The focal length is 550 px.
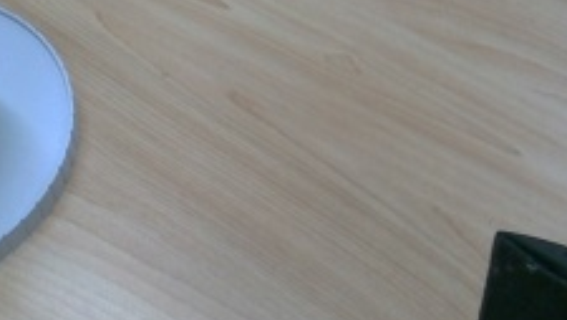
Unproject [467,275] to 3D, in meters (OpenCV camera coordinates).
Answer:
(0.082, 0.053, 0.262)

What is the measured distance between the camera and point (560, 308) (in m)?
0.079

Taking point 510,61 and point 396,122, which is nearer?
point 396,122

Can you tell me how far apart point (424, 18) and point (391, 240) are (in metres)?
0.151

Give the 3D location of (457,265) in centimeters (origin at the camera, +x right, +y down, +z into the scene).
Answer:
(7.8, 4.9, 26.4)

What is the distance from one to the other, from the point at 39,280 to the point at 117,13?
162 mm

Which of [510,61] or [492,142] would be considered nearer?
[492,142]

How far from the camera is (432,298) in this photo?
0.828ft

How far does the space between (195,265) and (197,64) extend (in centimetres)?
11.6

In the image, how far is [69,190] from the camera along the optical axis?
241mm

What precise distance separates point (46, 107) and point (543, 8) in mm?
302

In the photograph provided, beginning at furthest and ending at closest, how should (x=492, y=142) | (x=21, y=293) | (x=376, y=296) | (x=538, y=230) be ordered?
(x=492, y=142)
(x=538, y=230)
(x=376, y=296)
(x=21, y=293)

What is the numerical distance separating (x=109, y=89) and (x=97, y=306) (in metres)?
0.116

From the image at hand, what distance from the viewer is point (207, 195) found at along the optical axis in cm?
25.5

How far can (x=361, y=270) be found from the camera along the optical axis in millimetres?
252

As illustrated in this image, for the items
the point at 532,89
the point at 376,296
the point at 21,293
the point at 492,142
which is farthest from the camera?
the point at 532,89

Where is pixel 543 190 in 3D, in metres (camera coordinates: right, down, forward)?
(0.126, 0.016, 0.298)

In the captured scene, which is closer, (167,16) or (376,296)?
(376,296)

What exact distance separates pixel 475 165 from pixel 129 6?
0.204m

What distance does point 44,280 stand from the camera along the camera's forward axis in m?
0.215

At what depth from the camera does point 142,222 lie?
24.0cm

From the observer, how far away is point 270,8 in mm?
332

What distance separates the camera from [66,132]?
0.242 meters
